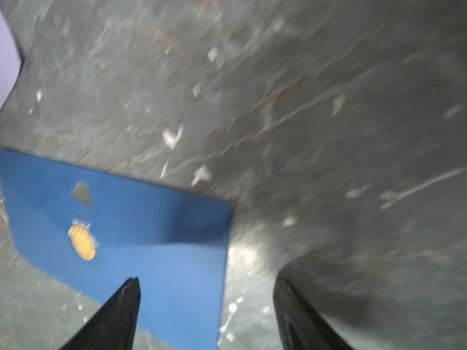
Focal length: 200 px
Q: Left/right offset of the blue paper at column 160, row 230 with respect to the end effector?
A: 3.0 centimetres to the left.
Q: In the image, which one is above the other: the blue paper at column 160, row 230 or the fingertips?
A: The blue paper at column 160, row 230.
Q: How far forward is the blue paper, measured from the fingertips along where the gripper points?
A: 2.9 centimetres.
